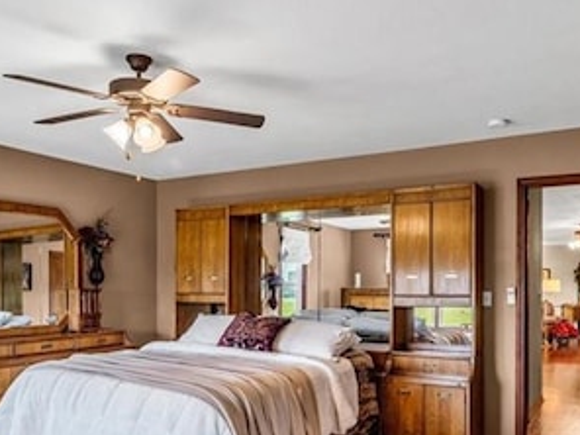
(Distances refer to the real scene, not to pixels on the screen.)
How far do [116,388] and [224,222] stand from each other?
2755 mm

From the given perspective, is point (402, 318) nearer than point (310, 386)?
No

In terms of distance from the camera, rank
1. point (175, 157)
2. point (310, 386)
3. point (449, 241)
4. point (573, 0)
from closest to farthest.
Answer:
point (573, 0) → point (310, 386) → point (449, 241) → point (175, 157)

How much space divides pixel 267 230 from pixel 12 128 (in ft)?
7.86

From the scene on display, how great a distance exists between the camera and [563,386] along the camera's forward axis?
7.20 m

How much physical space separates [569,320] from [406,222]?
27.8 feet

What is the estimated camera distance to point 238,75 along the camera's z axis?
139 inches

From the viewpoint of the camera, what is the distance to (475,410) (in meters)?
4.46

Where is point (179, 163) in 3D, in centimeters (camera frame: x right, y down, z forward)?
(-105, -49, 592)

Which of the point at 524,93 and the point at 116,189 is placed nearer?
the point at 524,93

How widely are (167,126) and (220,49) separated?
51 cm

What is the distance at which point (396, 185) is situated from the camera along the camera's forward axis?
5.35 meters

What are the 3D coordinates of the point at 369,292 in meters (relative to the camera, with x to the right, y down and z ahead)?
(0.72, 0.69, 5.45)

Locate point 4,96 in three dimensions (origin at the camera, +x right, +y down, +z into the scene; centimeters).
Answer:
(-178, -73, 393)

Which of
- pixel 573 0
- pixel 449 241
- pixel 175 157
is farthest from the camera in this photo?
pixel 175 157

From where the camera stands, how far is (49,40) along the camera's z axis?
10.0 feet

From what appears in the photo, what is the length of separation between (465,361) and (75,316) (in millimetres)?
3527

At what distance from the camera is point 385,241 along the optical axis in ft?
17.6

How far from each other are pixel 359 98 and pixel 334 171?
174 centimetres

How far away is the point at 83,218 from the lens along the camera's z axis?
19.4ft

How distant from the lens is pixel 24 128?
15.4 feet

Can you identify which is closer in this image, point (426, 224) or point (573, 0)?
point (573, 0)

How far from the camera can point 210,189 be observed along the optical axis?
642 centimetres
